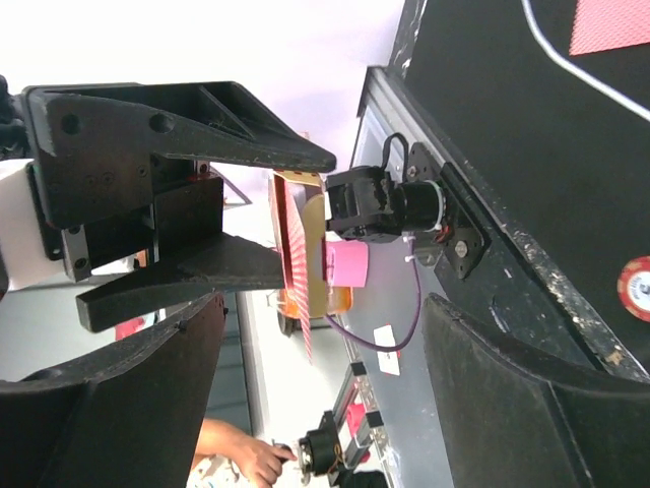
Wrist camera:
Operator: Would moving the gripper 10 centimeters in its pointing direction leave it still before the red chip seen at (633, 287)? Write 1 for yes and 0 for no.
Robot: 0
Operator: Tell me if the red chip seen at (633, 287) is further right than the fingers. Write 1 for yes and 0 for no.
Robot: 1
